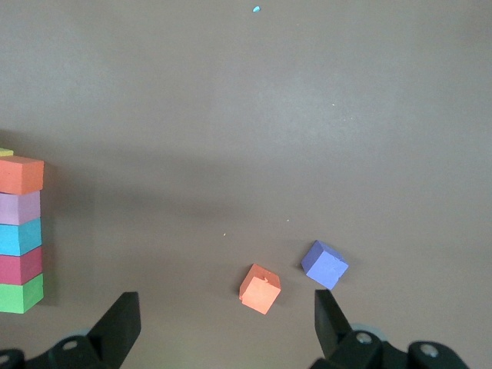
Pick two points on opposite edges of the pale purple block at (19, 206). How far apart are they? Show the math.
True span: about 5.6 cm
Endpoints: (19, 195), (20, 224)
Apparent span = sqrt((20 - 19)^2 + (224 - 195)^2) = 29 px
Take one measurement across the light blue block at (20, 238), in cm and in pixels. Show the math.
True span: about 5.9 cm
Endpoints: (20, 225), (20, 255)
Apparent span = 255 - 225 = 30 px
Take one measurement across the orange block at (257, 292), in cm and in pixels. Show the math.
True span: about 7.6 cm
Endpoints: (250, 307), (269, 271)
Apparent span = sqrt((269 - 250)^2 + (307 - 271)^2) = 41 px
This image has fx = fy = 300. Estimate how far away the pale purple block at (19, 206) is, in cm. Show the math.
Distance = focal length * true span / apparent span = 300 * 5.6 / 29 = 57.9 cm
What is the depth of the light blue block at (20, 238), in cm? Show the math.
Distance = focal length * true span / apparent span = 300 * 5.9 / 30 = 59.0 cm
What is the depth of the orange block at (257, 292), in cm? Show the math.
Distance = focal length * true span / apparent span = 300 * 7.6 / 41 = 55.6 cm
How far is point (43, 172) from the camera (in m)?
0.587
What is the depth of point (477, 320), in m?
0.628
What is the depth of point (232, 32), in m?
0.537
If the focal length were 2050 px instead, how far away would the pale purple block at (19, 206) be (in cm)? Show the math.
Distance = focal length * true span / apparent span = 2050 * 5.6 / 29 = 395.9 cm
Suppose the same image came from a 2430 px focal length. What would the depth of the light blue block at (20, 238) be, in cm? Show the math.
Distance = focal length * true span / apparent span = 2430 * 5.9 / 30 = 477.9 cm
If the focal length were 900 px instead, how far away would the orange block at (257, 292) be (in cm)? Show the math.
Distance = focal length * true span / apparent span = 900 * 7.6 / 41 = 166.8 cm
